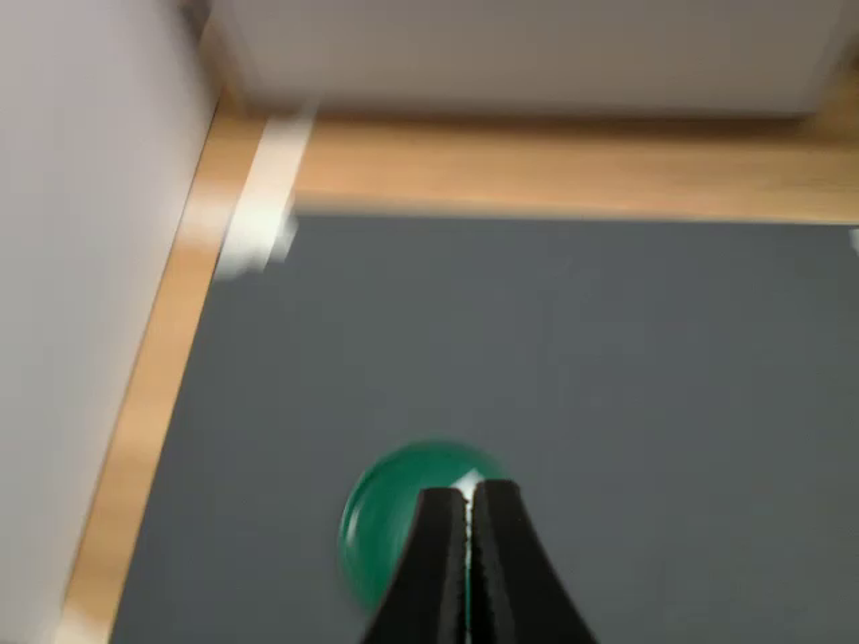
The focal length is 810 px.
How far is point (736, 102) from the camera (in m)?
0.503
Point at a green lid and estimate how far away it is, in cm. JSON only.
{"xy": [383, 499], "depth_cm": 40.9}
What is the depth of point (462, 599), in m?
0.090
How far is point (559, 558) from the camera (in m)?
0.384
